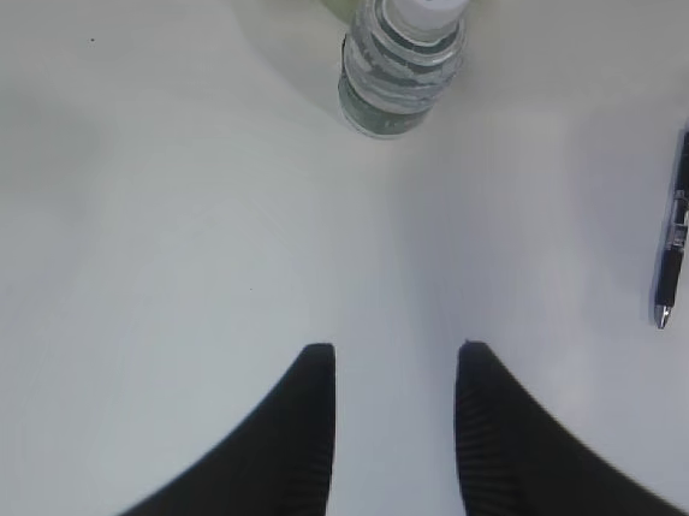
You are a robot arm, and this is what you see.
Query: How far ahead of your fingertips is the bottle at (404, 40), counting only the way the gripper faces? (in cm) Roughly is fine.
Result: 17 cm
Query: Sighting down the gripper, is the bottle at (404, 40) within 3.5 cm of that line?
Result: no
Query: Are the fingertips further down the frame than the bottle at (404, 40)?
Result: yes
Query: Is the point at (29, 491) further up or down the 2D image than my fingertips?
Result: down
